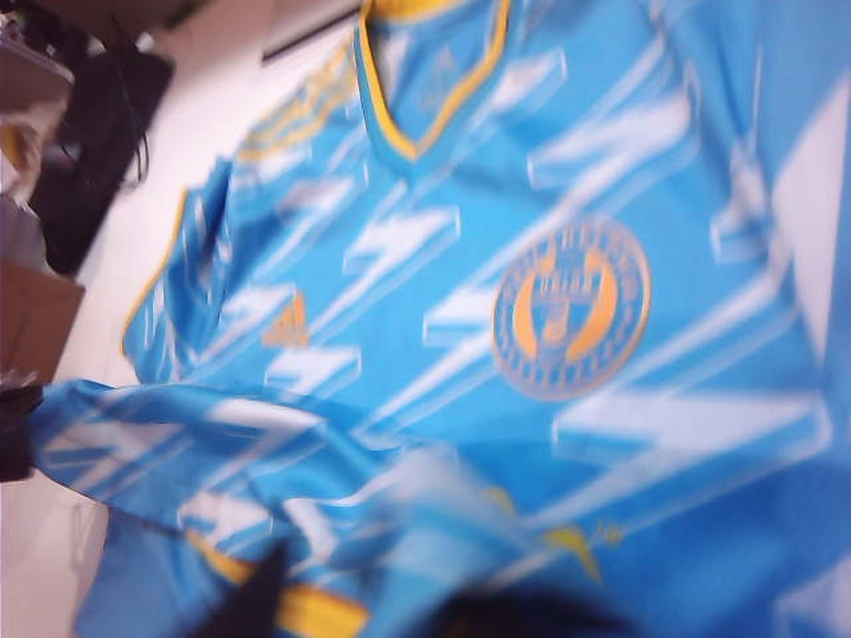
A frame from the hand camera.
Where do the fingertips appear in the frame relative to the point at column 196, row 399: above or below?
below
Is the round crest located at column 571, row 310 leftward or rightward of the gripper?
right
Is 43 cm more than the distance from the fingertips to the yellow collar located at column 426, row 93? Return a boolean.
true
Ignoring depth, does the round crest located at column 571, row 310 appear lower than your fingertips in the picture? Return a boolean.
false
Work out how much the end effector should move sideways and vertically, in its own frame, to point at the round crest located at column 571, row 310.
right by 6.1 cm; down by 4.2 cm
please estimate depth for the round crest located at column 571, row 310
24.2 cm
